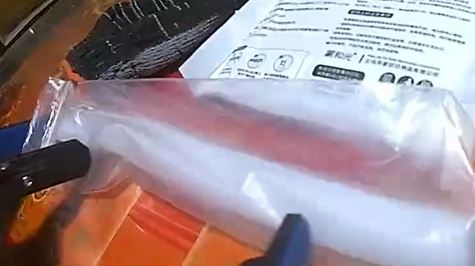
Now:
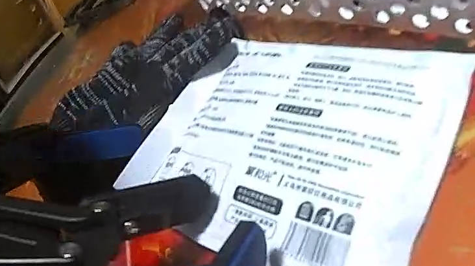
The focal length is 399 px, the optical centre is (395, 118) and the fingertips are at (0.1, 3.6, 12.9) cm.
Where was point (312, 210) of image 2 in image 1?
[394, 78]
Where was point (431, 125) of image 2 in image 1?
out of view
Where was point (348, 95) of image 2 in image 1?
[414, 5]
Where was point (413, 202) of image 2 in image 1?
out of view
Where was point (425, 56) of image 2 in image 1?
out of view
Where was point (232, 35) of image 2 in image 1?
out of view
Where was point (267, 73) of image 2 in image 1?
out of view
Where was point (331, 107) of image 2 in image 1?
[401, 12]
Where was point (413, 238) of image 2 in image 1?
out of view
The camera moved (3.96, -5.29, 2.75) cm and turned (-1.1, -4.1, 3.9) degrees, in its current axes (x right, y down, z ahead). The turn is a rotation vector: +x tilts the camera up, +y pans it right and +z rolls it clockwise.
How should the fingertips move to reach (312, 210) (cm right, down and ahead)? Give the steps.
Match in image 1: (394, 78)
Lens distortion: small
With the camera's turn undone = (394, 78) rotated by (1.1, 4.1, -3.9) degrees = (420, 69)
Shift in y = 69 - 210 = -141 px
Pixels from centre = 69 - 118 = -49 px
Depth = (focal length * move down - pixels from centre * move ahead) / shift = (399 * (-5.29) - (-49) * 2.75) / (-141) = (-2110.71 - (-134.75)) / (-141) = -1975.96 / (-141) = 14.0 cm
Right of the camera ~ -3.0 cm
Down from the camera ~ 3.4 cm
From the fingertips = (right, down, depth) - fingertips = (-3.0, 3.4, 14.0) - (0.1, 3.6, 12.9) = (-3.1, -0.2, 1.1) cm
Would the fingertips close on that exact spot? maybe
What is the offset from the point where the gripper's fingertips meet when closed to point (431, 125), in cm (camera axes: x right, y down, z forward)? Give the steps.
Match in image 1: out of view, so can't triangulate
Depth by eye ~ 15.3 cm
Right of the camera = (x - centre x) * depth / focal length = (431 - 395) * 15.3 / 399 = 1.4 cm
Down from the camera = (y - centre y) * depth / focal length = (125 - 118) * 15.3 / 399 = 0.3 cm
From the fingertips = (right, down, depth) - fingertips = (1.4, 0.3, 15.3) - (0.1, 3.6, 12.9) = (1.3, -3.3, 2.4) cm
Would the fingertips close on that exact spot? no
